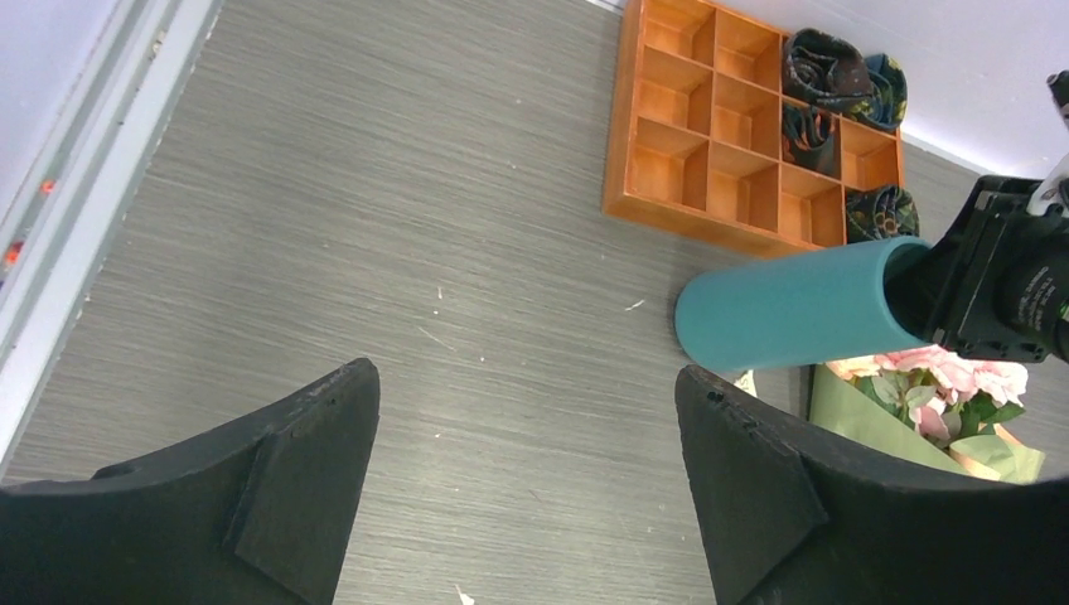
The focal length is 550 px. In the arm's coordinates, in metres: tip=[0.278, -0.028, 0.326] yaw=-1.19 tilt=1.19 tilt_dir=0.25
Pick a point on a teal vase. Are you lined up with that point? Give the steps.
Teal vase: pixel (794, 309)
Going straight down, the gripper lands at: (404, 437)
Gap right in the picture: about 0.258 m
Gap up in the picture: about 0.088 m
Picture right, in the arm's axes = (cos(yaw), sin(yaw)) = (cos(-1.19), sin(-1.19)) = (0.372, -0.928)
Picture up, in the arm's axes = (-sin(yaw), cos(yaw)) = (0.928, 0.372)
Move = gap right * picture right + gap up * picture up = 0.258 * (0.372, -0.928) + 0.088 * (0.928, 0.372) = (0.178, -0.207) m
New position = tip + move = (0.278, -0.028) + (0.178, -0.207) = (0.456, -0.235) m
Length of the move = sqrt(0.178^2 + (-0.207)^2) = 0.273 m
Lined up (within 0.02 m)? 0.273 >= 0.02, so no
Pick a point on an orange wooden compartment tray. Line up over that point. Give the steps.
Orange wooden compartment tray: pixel (618, 189)
Going straight down, the gripper lands at: (404, 437)
Gap right in the picture: about 0.175 m
Gap up in the picture: about 0.227 m
Picture right, in the arm's axes = (cos(yaw), sin(yaw)) = (cos(-1.19), sin(-1.19)) = (0.372, -0.928)
Picture up, in the arm's axes = (-sin(yaw), cos(yaw)) = (0.928, 0.372)
Move = gap right * picture right + gap up * picture up = 0.175 * (0.372, -0.928) + 0.227 * (0.928, 0.372) = (0.276, -0.078) m
New position = tip + move = (0.278, -0.028) + (0.276, -0.078) = (0.554, -0.106) m
Length of the move = sqrt(0.276^2 + (-0.078)^2) = 0.287 m
Lined up already (within 0.02 m)? 0.287 >= 0.02, so no
